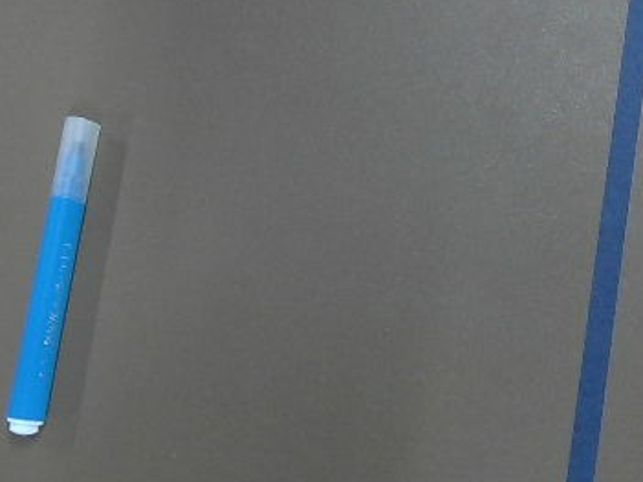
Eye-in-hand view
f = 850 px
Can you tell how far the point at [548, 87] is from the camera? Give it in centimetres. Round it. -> 36 centimetres
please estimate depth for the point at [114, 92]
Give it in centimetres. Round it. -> 37 centimetres
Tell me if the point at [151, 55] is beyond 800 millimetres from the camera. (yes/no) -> No
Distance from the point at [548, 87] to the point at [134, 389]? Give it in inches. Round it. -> 8 inches
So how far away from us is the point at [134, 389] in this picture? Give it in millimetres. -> 347 millimetres
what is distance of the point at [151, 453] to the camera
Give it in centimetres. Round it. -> 34 centimetres
